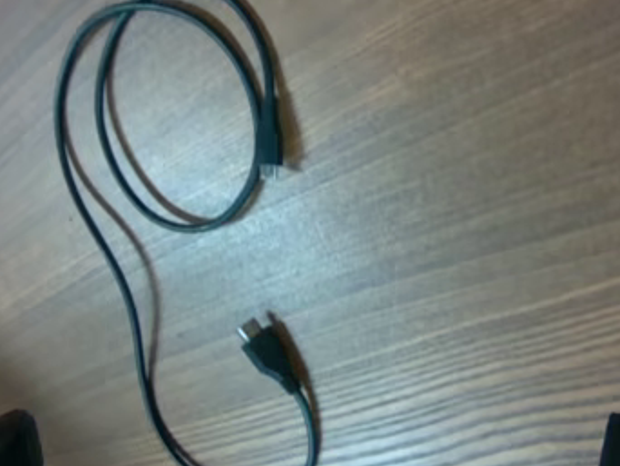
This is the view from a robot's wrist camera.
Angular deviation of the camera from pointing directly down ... 31°
